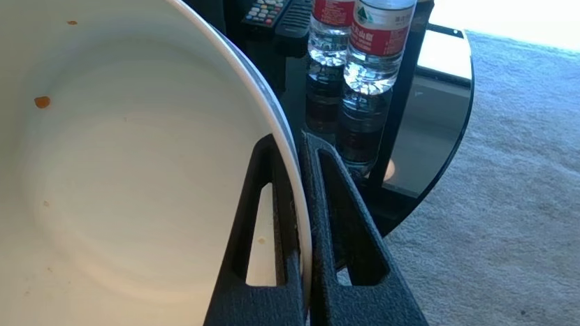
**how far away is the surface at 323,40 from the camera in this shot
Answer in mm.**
Around 569 mm.

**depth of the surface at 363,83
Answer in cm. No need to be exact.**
I'd say 55 cm.

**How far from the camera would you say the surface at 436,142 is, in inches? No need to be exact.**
Around 20 in.

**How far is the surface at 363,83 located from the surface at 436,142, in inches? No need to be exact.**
About 4 in apart.

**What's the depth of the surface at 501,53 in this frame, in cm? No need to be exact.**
I'd say 138 cm.

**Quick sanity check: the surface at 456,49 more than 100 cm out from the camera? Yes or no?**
No

